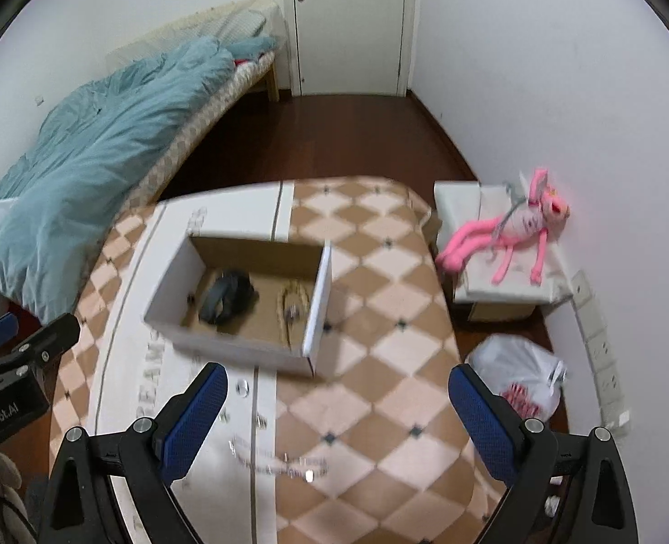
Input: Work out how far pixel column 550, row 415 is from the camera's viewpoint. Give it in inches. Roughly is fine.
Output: 19 inches
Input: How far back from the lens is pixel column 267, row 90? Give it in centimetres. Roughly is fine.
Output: 189 centimetres
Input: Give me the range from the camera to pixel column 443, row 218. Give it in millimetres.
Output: 786 millimetres
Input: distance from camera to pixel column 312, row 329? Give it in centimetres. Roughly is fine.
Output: 23 centimetres
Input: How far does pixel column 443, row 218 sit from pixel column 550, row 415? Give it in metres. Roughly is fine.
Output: 0.64 metres
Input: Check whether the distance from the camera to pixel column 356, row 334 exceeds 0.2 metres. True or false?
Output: True
